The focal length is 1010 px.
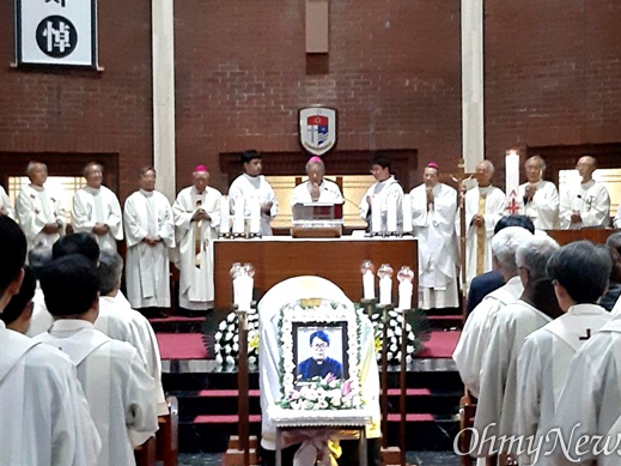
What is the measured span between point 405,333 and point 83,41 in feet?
27.8

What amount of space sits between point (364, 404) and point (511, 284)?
130 cm

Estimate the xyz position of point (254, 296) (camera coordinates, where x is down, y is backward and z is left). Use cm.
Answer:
(62, -981, 55)

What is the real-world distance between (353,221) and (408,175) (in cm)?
103

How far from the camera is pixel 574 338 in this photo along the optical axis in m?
3.88

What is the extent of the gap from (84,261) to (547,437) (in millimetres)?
1814

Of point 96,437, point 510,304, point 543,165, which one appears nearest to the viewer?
point 96,437

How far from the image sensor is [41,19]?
13.2 m

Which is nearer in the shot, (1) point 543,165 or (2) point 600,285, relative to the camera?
(2) point 600,285

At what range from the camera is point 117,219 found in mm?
12721

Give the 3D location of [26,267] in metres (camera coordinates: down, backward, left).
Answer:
(0.11, -3.27, 0.92)

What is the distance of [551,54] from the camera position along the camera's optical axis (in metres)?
13.7

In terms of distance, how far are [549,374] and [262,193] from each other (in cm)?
893

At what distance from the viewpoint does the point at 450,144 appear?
14270 millimetres

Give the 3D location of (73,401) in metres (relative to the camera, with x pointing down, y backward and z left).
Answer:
(0.47, -2.78, 0.65)

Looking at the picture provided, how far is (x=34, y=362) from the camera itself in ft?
8.86

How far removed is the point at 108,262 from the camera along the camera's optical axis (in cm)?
491

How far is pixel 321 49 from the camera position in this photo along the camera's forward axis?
1436cm

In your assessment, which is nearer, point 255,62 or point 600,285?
point 600,285

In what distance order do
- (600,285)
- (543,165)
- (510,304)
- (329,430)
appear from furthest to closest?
(543,165)
(329,430)
(510,304)
(600,285)

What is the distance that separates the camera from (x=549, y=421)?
385 centimetres

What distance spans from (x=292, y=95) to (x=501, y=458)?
408 inches

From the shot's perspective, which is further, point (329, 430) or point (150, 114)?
point (150, 114)
